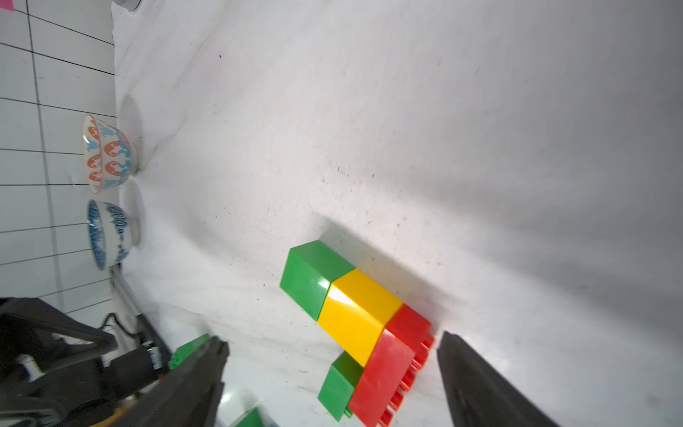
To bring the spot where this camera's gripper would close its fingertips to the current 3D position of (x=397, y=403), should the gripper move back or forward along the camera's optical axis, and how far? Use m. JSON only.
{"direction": "forward", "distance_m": 0.038}

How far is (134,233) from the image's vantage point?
1.424 feet

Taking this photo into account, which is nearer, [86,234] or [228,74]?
[228,74]

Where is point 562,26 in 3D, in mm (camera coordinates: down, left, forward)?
(-74, -98, 102)

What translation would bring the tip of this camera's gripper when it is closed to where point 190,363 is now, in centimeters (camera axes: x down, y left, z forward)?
(-0.4, 4.8, -1.6)

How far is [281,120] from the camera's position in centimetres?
20.3

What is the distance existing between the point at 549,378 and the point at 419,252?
7.9 cm

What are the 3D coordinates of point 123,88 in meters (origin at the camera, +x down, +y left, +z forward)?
(-0.209, 0.372, 0.426)

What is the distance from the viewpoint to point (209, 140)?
0.272 meters

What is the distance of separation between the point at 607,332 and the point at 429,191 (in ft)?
0.304

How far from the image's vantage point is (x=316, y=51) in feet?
0.579

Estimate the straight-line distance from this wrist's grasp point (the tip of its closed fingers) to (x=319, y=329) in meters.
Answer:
0.111

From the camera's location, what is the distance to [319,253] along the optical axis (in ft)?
0.559

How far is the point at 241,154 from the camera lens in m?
0.240

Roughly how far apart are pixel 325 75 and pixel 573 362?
0.672ft

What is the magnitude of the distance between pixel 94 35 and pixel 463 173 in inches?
27.54

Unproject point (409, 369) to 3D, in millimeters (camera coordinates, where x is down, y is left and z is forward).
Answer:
(79, -42, 129)

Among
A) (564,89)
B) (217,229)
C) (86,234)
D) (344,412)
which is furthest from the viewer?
(86,234)

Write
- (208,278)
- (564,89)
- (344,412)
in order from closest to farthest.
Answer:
(564,89) → (344,412) → (208,278)

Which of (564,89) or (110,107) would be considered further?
(110,107)

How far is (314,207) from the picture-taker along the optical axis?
0.190 m

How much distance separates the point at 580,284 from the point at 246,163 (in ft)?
0.807

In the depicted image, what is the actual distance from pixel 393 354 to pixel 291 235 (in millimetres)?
118

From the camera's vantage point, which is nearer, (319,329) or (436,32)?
(436,32)

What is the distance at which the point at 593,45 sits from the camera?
97mm

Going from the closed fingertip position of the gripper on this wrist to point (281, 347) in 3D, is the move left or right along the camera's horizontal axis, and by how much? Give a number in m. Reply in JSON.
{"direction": "left", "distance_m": 0.049}

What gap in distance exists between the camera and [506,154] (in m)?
0.117
